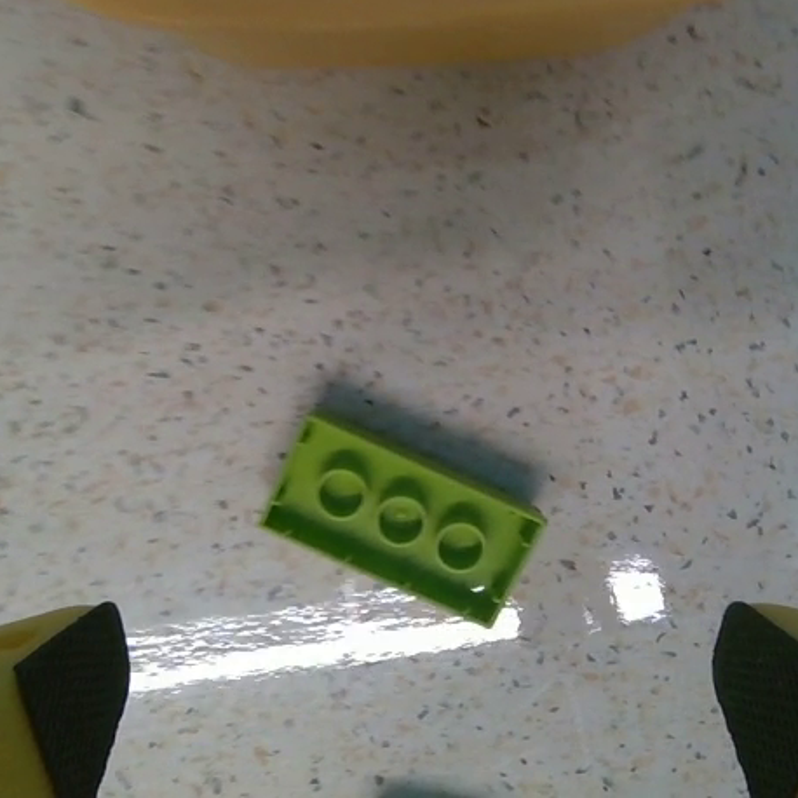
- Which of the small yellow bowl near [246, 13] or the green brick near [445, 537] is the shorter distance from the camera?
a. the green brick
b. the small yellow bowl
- b
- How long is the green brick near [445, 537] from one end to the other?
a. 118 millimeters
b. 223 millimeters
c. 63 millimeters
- c
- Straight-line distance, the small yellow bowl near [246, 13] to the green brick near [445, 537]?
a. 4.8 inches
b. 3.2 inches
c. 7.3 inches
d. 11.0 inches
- a
